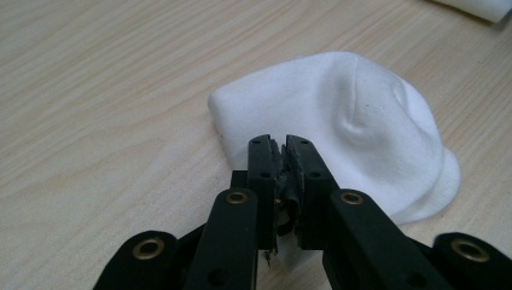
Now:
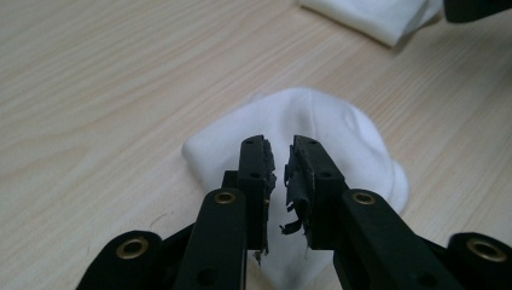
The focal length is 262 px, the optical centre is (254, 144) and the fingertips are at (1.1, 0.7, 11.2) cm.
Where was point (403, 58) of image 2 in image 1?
[508, 35]
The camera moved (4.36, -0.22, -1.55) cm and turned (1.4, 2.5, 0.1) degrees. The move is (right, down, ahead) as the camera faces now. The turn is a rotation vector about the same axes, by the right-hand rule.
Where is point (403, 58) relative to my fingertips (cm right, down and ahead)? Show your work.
In image 1: (508, 35)
Lens distortion: small
Corrected for the turn = (508, 35) rotated by (-1.4, -2.5, -0.1) degrees = (484, 46)
Shift in x = 484 - 403 = 81 px
Pixels from centre = 484 - 254 = 230 px
Depth = (focal length * move right - pixels from centre * move ahead) / shift = (262 * 4.36 - 230 * (-1.55)) / 81 = (1142.32 - (-356.5)) / 81 = 1498.82 / 81 = 18.5 cm
Right of the camera = (x - centre x) * depth / focal length = (403 - 254) * 18.5 / 262 = 10.5 cm
Down from the camera = (y - centre y) * depth / focal length = (58 - 144) * 18.5 / 262 = -6.1 cm
Offset = (right, down, depth) - fingertips = (10.5, -6.1, 18.5) - (1.1, 0.7, 11.2) = (9.4, -6.8, 7.3) cm
Between the fingers? no
